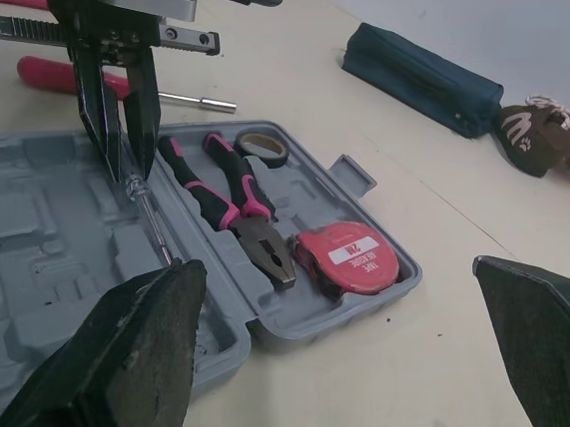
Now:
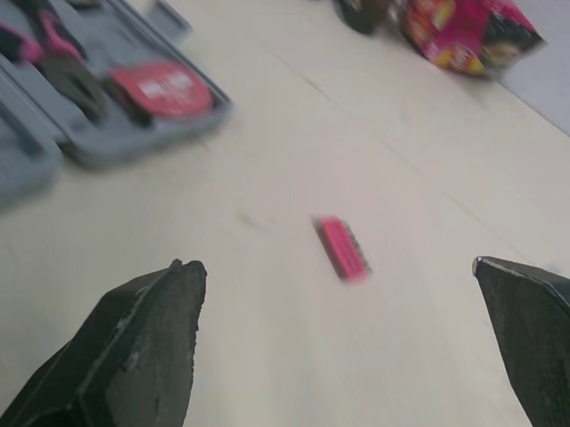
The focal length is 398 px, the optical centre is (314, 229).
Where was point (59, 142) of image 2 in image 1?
[247, 321]
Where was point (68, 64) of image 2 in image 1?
[261, 227]
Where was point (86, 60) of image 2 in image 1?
[276, 222]
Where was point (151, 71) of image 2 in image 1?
[338, 234]
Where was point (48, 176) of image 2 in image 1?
[235, 370]
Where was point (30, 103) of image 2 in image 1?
[225, 274]
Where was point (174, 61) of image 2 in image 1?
[359, 221]
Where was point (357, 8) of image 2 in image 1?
[526, 148]
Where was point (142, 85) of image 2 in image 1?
[329, 251]
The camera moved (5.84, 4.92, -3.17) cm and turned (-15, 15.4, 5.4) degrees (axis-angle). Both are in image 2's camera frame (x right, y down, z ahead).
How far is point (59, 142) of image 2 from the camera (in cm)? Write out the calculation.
In image 1: (247, 321)
Lens distortion: small
Without the rotation = (247, 321) rotated by (15, -15.4, -5.4) degrees = (137, 229)
Shift in y = 229 - 142 = 87 px
Pixels from centre = 229 - 229 = 0 px
Depth = (focal length * move down - pixels from centre * move ahead) / shift = (398 * 4.92 - 0 * (-3.17)) / 87 = (1958.16 - 0) / 87 = 1958.16 / 87 = 22.5 cm
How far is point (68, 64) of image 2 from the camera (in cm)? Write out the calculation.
In image 1: (261, 227)
Lens distortion: small
Without the rotation = (261, 227) rotated by (15, -15.4, -5.4) degrees = (135, 126)
Shift in x = 135 - 68 = 67 px
Pixels from centre = 135 - 314 = -179 px
Depth = (focal length * move right - pixels from centre * move ahead) / shift = (398 * 5.84 - (-179) * (-3.17)) / 67 = (2324.32 - 567.43) / 67 = 1756.89 / 67 = 26.2 cm
